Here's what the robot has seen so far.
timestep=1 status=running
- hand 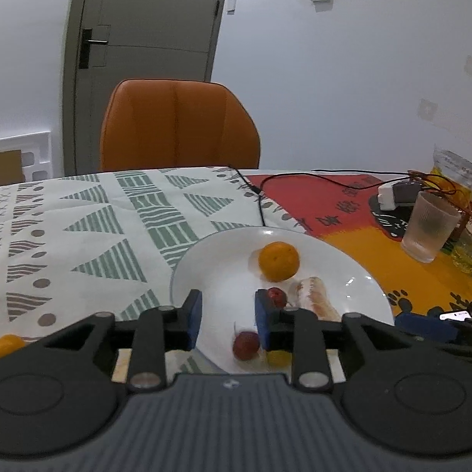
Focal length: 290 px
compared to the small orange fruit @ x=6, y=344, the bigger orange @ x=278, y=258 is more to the right in this shot.
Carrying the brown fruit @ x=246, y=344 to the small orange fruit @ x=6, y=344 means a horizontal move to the left in the frame.
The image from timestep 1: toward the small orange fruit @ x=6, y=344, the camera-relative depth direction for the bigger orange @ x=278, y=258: closer
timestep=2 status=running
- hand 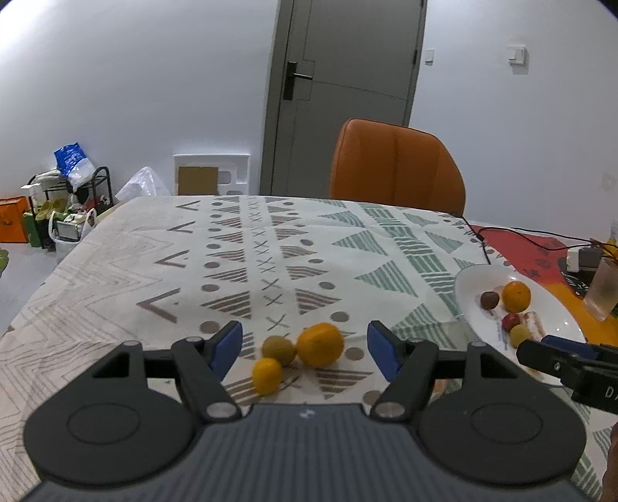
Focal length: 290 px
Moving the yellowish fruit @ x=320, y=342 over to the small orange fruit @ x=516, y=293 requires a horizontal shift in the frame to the right.
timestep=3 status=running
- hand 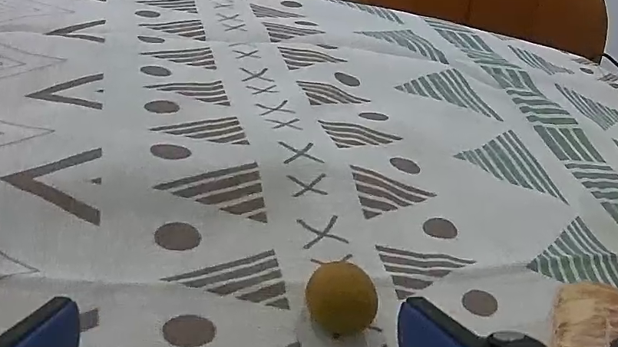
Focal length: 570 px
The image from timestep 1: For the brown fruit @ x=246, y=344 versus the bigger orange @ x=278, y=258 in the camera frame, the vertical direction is down.
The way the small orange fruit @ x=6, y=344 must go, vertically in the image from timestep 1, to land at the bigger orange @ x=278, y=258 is up.
